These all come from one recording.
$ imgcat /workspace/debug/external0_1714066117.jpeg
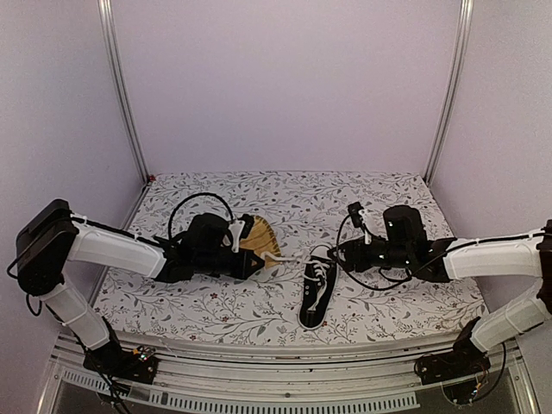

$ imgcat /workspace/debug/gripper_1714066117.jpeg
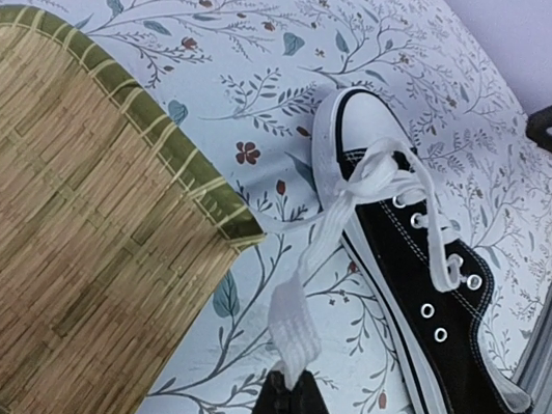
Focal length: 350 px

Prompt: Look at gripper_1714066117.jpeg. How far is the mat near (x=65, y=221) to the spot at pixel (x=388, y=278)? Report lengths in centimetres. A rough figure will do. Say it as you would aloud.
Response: Seventeen centimetres.

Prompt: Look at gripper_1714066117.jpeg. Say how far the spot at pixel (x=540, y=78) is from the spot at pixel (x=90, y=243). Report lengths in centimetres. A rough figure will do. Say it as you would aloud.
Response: Sixty-eight centimetres.

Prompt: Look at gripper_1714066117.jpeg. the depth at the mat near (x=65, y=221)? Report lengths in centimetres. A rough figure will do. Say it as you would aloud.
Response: Fourteen centimetres.

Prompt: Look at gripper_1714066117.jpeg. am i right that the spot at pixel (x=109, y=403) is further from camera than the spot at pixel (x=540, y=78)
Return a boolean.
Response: False

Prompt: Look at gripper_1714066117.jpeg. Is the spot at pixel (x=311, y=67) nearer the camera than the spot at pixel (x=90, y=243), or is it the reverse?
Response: The spot at pixel (x=90, y=243).

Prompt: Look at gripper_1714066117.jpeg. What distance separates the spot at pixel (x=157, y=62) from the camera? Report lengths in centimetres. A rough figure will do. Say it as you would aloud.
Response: Twenty-one centimetres.

